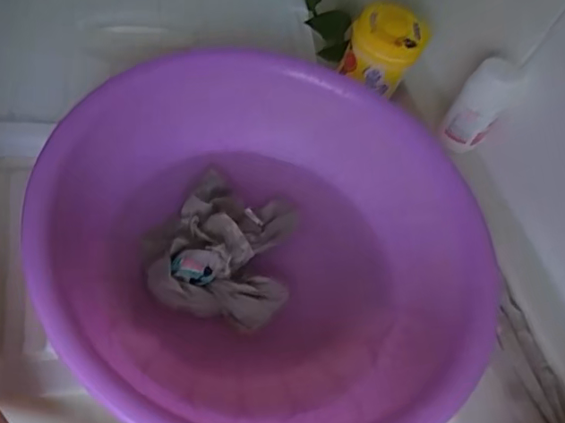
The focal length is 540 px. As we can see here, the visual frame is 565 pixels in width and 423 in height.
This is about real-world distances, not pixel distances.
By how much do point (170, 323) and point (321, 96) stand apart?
25.9 centimetres

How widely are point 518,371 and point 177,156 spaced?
1.149ft

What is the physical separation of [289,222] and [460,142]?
0.20 meters

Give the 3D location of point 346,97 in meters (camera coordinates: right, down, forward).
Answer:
(0.057, -0.109, 0.530)

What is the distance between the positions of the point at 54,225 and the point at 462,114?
1.344 feet

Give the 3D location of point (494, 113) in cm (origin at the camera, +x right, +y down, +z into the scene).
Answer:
(19.8, -9.6, 56.8)

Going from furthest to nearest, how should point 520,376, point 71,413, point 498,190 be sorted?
1. point 498,190
2. point 520,376
3. point 71,413

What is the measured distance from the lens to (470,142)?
1.950 ft

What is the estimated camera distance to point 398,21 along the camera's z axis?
0.63m

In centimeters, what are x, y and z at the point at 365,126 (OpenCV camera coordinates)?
(7.6, -8.2, 53.7)

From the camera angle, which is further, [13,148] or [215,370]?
[13,148]

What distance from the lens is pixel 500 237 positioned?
663 mm

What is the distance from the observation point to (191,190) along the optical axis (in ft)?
1.75

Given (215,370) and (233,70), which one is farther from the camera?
(233,70)

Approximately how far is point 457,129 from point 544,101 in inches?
2.99

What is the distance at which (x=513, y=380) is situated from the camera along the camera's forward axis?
0.49 metres

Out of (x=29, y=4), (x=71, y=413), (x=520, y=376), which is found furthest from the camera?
(x=29, y=4)

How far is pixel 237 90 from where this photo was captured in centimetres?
53.0

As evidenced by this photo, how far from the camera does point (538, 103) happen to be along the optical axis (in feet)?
1.83

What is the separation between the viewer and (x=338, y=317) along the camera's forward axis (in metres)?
0.49

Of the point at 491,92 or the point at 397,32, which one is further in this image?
the point at 397,32

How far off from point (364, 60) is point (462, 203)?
0.682 feet

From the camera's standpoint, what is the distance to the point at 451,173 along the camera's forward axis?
503 millimetres
